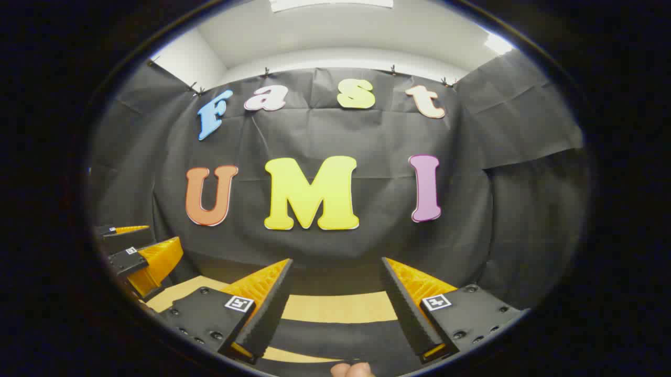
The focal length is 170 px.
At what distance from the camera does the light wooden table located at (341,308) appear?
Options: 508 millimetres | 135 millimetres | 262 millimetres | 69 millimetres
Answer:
508 millimetres
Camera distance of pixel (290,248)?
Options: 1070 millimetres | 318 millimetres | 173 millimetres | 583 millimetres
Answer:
583 millimetres
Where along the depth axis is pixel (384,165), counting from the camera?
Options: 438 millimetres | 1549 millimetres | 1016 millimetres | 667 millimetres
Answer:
667 millimetres
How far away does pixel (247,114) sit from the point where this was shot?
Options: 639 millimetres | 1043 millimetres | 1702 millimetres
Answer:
639 millimetres
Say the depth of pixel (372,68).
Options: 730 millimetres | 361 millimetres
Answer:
730 millimetres
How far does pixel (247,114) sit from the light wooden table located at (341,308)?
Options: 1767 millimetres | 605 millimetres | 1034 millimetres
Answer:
1034 millimetres
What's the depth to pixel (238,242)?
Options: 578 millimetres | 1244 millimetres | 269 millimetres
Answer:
578 millimetres
